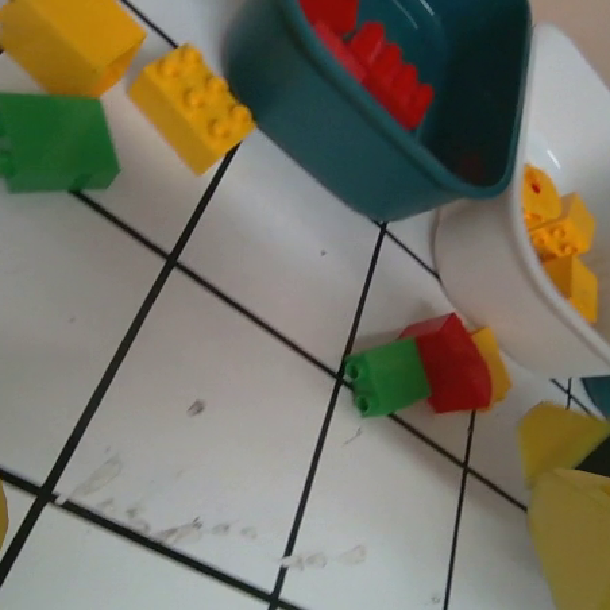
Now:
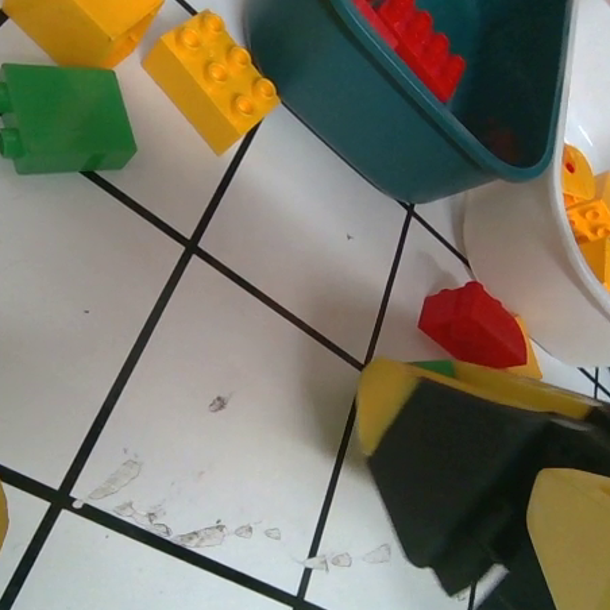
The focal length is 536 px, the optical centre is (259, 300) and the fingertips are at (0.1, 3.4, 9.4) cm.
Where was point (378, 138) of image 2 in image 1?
[348, 160]
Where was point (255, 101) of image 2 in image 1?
[232, 126]
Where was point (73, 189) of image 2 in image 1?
[61, 207]
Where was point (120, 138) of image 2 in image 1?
[105, 160]
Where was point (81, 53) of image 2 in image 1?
[70, 83]
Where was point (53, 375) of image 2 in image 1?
[39, 379]
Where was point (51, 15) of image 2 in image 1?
[42, 49]
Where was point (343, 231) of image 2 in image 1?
[317, 247]
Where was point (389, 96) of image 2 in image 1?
[355, 122]
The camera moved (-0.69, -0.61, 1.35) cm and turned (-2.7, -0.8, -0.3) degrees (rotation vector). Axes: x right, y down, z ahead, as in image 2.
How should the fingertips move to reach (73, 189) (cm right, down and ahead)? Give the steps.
Same point in image 1: (61, 207)
Lens distortion: small
Without the rotation = (61, 207) rotated by (2.7, 0.8, 0.3) degrees = (68, 180)
Disparity in y = 180 − 189 = -9 px, too small to triangulate
Depth by eye ≈ 18.7 cm
Right of the camera = (x − centre x) × depth / focal length = (73 − 259) × 18.7 / 536 = -6.5 cm
Down from the camera = (y − centre y) × depth / focal length = (189 − 300) × 18.7 / 536 = -3.9 cm
From the fingertips = (right, down, depth) − fingertips = (-6.5, -3.9, 18.7) − (0.1, 3.4, 9.4) = (-6.6, -7.3, 9.3) cm
Between the fingers? no
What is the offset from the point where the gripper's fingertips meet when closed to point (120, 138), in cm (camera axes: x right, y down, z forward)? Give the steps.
Same point in image 1: (105, 160)
Lens distortion: small
Without the rotation = (105, 160) rotated by (2.7, 0.8, 0.3) degrees = (112, 132)
Disparity in x = 112 − 120 = -8 px, too small to triangulate
Depth by eye ≈ 18.5 cm
Right of the camera = (x − centre x) × depth / focal length = (120 − 259) × 18.5 / 536 = -4.8 cm
Down from the camera = (y − centre y) × depth / focal length = (138 − 300) × 18.5 / 536 = -5.6 cm
From the fingertips = (right, down, depth) − fingertips = (-4.8, -5.6, 18.5) − (0.1, 3.4, 9.4) = (-4.9, -9.0, 9.1) cm
Between the fingers? no
